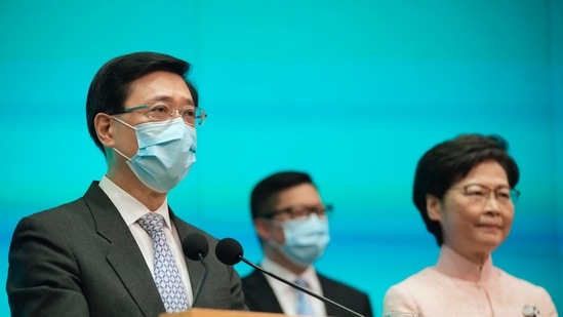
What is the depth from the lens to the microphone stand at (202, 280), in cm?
543.0
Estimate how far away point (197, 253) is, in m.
5.78
